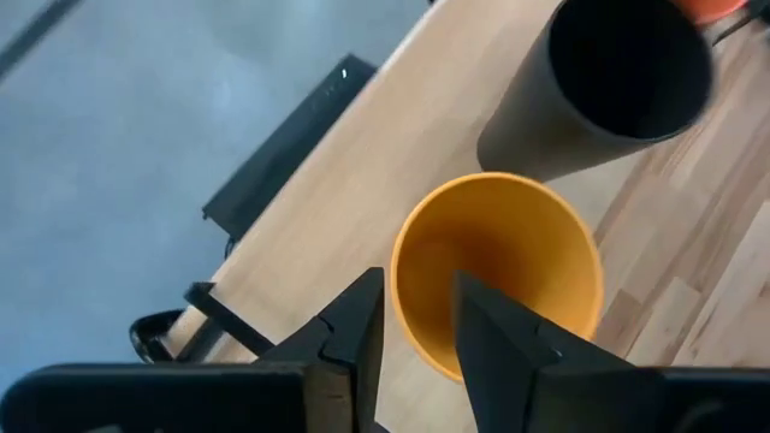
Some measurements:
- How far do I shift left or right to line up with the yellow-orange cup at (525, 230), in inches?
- 2.0 inches to the right.
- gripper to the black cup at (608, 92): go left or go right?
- Right.
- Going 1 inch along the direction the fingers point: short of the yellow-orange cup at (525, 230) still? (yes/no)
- Yes.
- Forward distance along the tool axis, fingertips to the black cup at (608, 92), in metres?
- About 0.127 metres.
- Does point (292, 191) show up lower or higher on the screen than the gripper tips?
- Higher.
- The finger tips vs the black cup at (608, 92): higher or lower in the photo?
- Lower.
